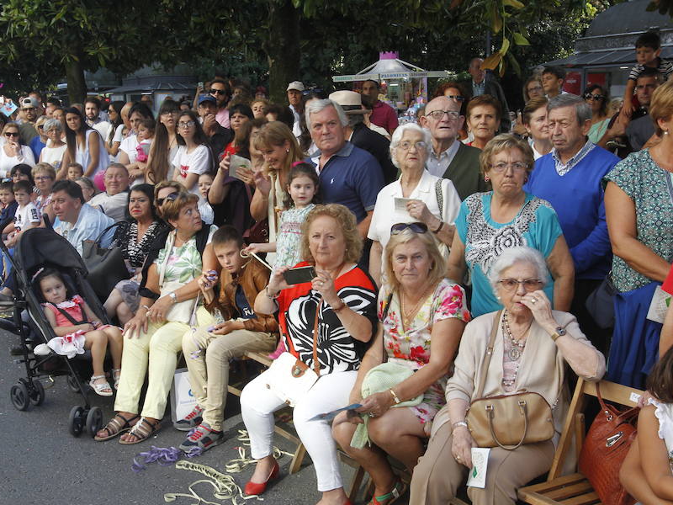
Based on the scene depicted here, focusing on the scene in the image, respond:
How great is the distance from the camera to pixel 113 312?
580 cm

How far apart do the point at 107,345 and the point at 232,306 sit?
37.9 inches

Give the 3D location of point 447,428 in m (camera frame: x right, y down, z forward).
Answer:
(0.49, 0.77, 3.38)

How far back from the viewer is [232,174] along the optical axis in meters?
5.60

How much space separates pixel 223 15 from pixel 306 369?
6456 mm

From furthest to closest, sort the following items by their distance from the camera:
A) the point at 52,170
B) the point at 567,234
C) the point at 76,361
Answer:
1. the point at 52,170
2. the point at 76,361
3. the point at 567,234

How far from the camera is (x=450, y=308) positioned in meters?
3.67

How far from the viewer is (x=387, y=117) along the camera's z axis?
338 inches

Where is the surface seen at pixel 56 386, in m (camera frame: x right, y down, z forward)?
(-2.15, 1.03, 5.87)

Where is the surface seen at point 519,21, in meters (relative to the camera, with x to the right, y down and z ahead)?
(1.15, -1.45, 4.83)

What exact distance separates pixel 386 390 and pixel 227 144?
15.2 feet

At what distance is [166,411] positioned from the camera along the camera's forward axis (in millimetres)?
5322

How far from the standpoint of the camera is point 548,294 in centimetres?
359

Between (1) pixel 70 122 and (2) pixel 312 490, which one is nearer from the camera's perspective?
(2) pixel 312 490

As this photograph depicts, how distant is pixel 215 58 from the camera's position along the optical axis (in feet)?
50.2

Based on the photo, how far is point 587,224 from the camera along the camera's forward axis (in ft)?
13.1

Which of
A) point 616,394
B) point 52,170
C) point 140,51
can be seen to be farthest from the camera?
point 140,51

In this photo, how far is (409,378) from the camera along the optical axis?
11.9 ft

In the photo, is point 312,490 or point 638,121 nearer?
point 312,490

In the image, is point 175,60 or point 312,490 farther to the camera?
point 175,60

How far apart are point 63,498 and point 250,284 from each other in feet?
5.40

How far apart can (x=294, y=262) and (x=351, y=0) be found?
4.51 meters

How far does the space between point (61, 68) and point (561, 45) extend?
1663cm
